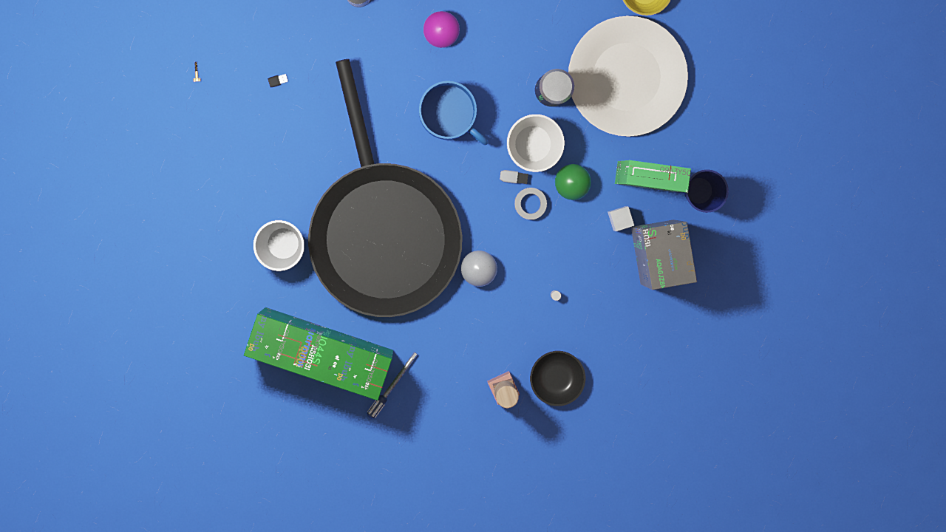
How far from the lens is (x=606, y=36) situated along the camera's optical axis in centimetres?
320.7

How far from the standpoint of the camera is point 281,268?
122.59 inches

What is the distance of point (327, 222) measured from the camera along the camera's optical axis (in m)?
3.21

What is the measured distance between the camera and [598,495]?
10.659 ft

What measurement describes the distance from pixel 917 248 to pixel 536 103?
0.65 m

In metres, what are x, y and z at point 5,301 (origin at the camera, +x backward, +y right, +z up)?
(-3.211, -0.734, -0.055)

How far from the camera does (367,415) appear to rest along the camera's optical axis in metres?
3.22

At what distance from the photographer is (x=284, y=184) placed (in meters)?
3.21

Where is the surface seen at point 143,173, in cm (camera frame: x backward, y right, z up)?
(-320.8, -51.8, 14.6)

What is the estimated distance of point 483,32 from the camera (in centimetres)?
321.3

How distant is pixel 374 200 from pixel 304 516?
1.684 ft

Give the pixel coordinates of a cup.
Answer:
[707, 191]

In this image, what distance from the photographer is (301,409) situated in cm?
323.1

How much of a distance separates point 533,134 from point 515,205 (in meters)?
0.12

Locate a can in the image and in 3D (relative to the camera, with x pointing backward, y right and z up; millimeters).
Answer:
[554,87], at (-3086, 123, 269)

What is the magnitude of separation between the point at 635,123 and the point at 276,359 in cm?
67.6
